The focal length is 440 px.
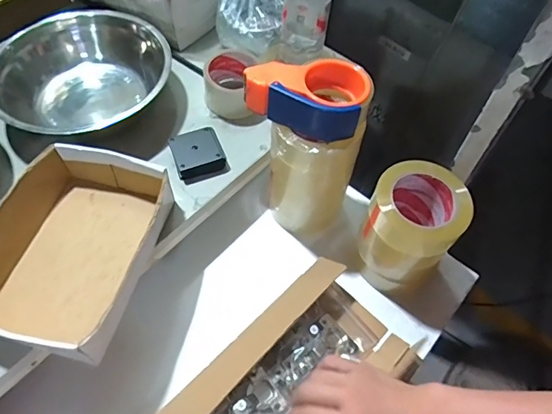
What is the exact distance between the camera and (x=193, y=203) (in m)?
0.586

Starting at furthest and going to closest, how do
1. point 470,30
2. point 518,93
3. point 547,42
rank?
point 470,30
point 518,93
point 547,42

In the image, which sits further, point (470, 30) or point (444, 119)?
point (444, 119)

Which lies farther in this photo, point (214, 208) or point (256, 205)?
point (256, 205)

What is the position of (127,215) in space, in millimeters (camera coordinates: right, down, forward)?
(-193, 11, 570)

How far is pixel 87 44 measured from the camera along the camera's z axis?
0.658 metres

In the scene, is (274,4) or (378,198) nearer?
(378,198)

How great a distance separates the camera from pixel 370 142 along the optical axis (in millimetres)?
921

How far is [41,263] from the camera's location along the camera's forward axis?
0.528m

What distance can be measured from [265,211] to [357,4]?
42.2 centimetres

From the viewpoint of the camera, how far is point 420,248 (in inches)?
20.46

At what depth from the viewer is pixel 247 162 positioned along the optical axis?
625 millimetres

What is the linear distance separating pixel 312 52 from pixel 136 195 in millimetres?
340

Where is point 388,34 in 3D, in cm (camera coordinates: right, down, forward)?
(20.3, -31.2, 79.5)

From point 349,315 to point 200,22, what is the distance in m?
0.520

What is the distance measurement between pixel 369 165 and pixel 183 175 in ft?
1.564

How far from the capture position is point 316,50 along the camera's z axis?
2.183 ft

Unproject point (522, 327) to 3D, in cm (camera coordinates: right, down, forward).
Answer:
(69.6, 34.0, 123.9)

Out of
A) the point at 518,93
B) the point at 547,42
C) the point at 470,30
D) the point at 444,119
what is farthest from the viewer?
the point at 444,119

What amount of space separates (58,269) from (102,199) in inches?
4.16

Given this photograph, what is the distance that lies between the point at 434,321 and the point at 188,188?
0.388 metres

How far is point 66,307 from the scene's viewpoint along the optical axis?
50.6 cm

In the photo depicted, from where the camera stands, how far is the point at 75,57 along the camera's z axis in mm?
652
